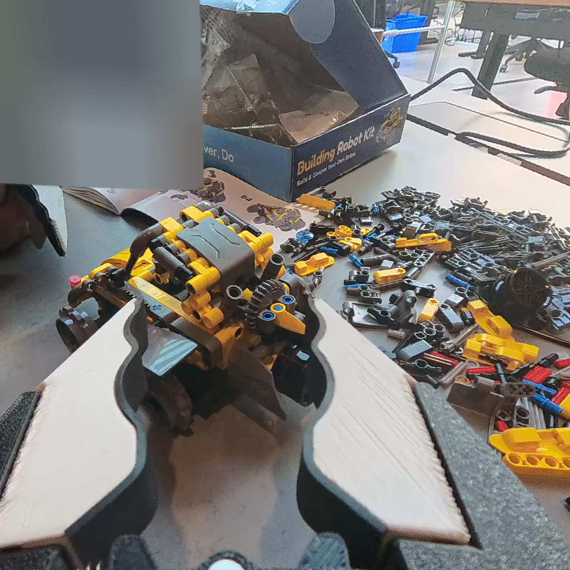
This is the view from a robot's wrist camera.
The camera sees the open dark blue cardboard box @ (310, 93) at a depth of 49.5 centimetres.
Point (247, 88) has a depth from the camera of 49.5 centimetres.
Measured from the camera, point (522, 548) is 6.0 centimetres away.
